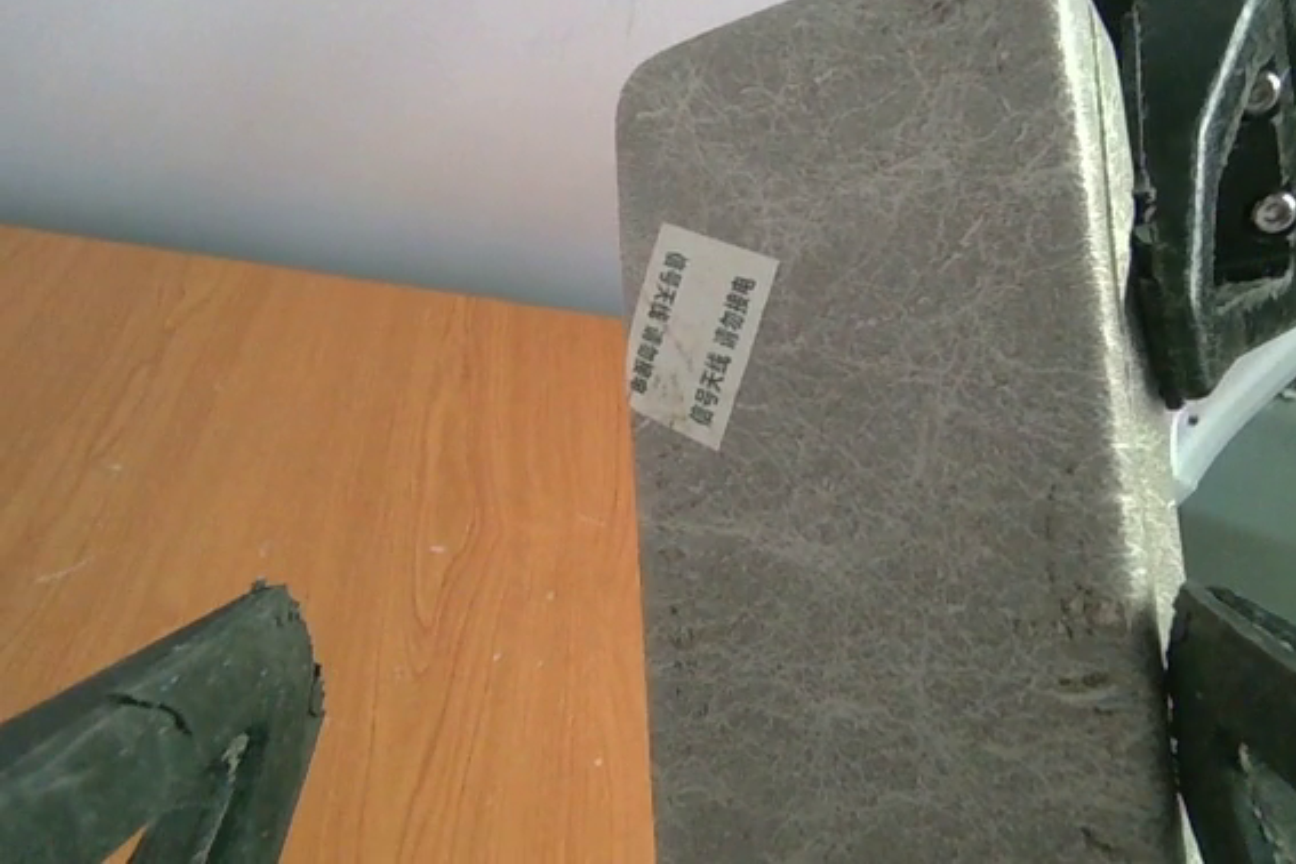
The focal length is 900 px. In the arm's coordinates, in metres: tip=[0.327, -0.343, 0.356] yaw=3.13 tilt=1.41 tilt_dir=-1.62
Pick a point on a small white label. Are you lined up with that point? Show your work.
Small white label: at (702, 334)
Where the gripper would land if it went straight down: (680, 774)
Error right in the image ~ -0.008 m, after correcting for the viewing angle (in raw pixels, the point is right of the landing spot)
Error up in the image ~ 0.035 m
Image right, in the arm's axes = (cos(yaw), sin(yaw)) = (cos(3.13), sin(3.13)) = (-1.000, 0.012)
Image up, in the arm's axes = (-sin(yaw), cos(yaw)) = (-0.012, -1.000)
Move = error right * image right + error up * image up = -0.008 * (-1.000, 0.012) + 0.035 * (-0.012, -1.000) = (0.008, -0.035) m
Goal = tip + move = (0.327, -0.343) + (0.008, -0.035) = (0.335, -0.378) m
Distance to move = sqrt(0.008**2 + (-0.035)**2) = 0.036 m
Lined up (within 0.02 m)? 0.036 >= 0.02, so no
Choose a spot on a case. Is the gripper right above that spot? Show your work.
Case: at (892, 453)
Where the gripper would land if it went straight down: (680, 774)
Error right in the image ~ 0.014 m
Error up in the image ~ 0.016 m
Image right, in the arm's axes = (cos(yaw), sin(yaw)) = (cos(3.13), sin(3.13)) = (-1.000, 0.012)
Image up, in the arm's axes = (-sin(yaw), cos(yaw)) = (-0.012, -1.000)
Move = error right * image right + error up * image up = 0.014 * (-1.000, 0.012) + 0.016 * (-0.012, -1.000) = (-0.014, -0.016) m
Goal = tip + move = (0.327, -0.343) + (-0.014, -0.016) = (0.313, -0.359) m
Distance to move = sqrt((-0.014)**2 + (-0.016)**2) = 0.021 m
Lined up (within 0.02 m)? 0.021 >= 0.02, so no
